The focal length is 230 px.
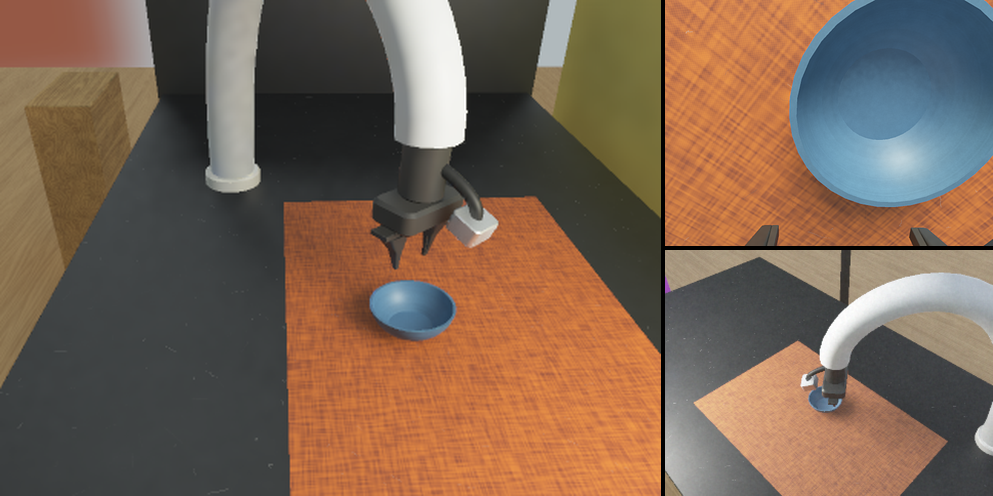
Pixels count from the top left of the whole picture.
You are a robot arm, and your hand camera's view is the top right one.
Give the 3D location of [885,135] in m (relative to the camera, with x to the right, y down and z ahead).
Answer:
(0.033, 0.007, 0.132)

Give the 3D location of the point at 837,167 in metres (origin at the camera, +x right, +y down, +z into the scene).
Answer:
(0.004, 0.023, 0.116)

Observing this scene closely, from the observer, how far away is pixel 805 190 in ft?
0.476

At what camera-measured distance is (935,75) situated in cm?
12.0

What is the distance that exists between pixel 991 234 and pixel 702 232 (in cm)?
20.5

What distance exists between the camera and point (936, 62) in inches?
4.57

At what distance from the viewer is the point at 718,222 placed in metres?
0.149

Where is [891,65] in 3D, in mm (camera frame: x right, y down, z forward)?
(32, -29, 118)

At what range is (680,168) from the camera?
0.133 metres

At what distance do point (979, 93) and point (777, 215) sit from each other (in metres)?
0.136

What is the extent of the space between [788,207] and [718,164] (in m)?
0.051

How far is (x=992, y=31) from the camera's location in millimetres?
90

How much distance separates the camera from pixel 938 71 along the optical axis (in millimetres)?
118

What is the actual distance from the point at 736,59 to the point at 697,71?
21 mm

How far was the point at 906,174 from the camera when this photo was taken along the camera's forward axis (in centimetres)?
12.4

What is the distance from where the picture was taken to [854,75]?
0.387 ft

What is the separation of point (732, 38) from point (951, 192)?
162mm
